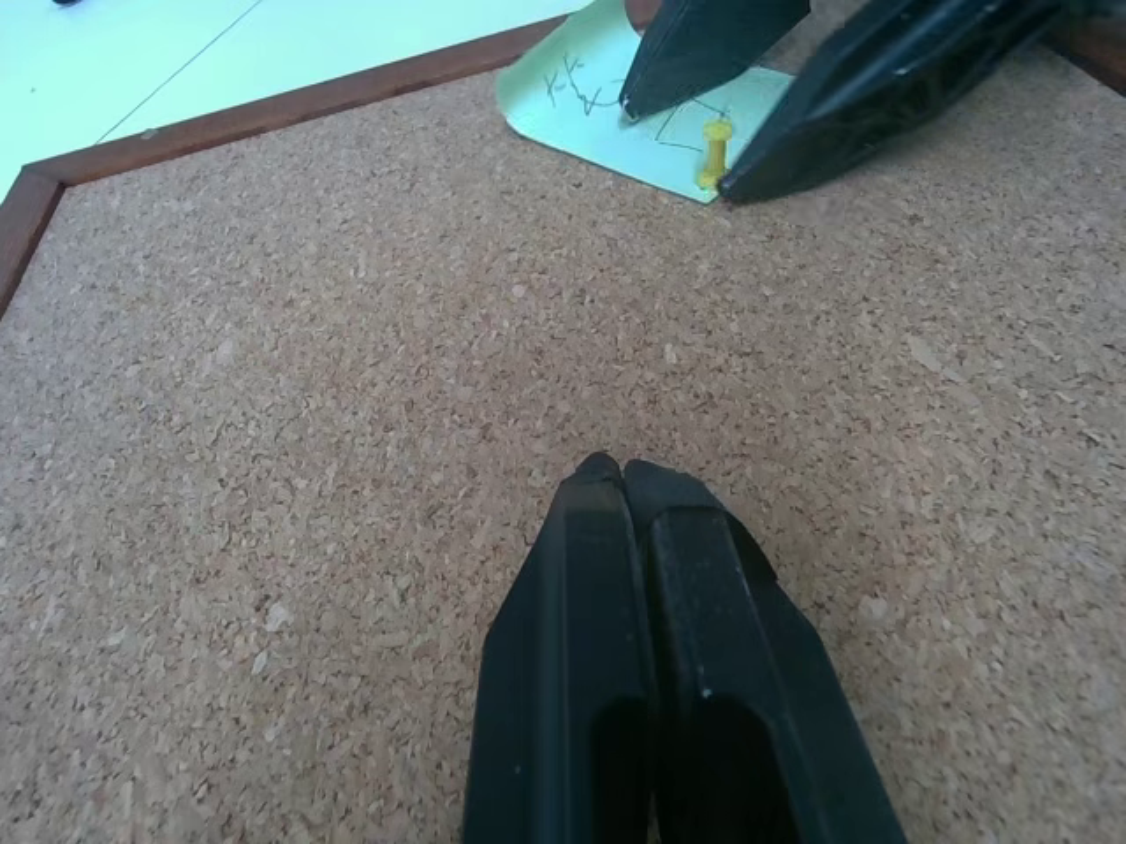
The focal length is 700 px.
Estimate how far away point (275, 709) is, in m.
0.097
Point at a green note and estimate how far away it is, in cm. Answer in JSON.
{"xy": [556, 95], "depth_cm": 18.2}
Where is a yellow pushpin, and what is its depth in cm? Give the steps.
Pixel: (716, 130)
Edges: (710, 189), (719, 120)
Span in pixels = sqrt((719 - 710)^2 + (189 - 120)^2) = 70 px
Actual span: about 1.4 cm
Distance = focal length * actual span / span in pixels = 700 * 1.4 / 70 = 14.0 cm
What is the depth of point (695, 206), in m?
0.147
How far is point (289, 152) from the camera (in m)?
0.194
